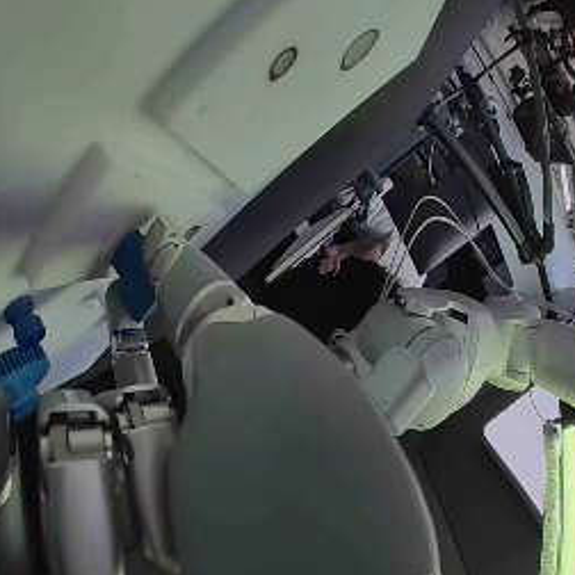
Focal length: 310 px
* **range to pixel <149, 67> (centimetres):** 6.9
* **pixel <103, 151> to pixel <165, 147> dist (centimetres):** 2.8
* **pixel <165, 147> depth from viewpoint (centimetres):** 10.1
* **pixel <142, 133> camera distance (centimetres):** 8.7
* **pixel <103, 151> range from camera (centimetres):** 7.7
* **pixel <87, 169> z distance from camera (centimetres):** 7.6
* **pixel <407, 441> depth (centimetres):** 262.8
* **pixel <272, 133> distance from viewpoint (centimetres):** 15.0
